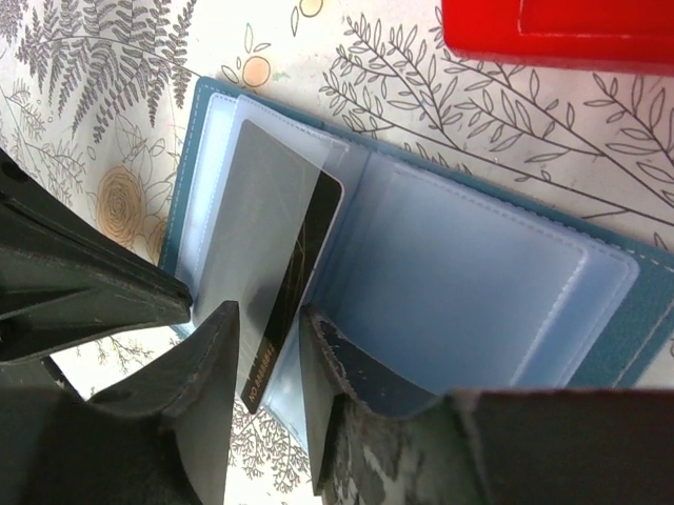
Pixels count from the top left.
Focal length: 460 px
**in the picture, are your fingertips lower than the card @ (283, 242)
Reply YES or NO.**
YES

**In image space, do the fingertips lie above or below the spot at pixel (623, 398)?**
above

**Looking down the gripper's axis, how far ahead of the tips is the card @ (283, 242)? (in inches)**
0.6

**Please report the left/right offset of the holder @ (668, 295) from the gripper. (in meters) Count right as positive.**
0.085

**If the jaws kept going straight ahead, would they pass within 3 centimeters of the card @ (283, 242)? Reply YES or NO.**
YES

